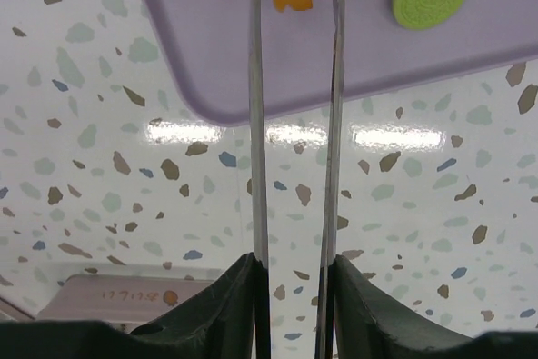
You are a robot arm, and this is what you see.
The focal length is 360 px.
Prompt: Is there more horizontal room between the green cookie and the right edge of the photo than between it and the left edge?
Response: No.

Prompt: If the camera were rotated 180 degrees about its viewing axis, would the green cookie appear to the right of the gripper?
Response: No.

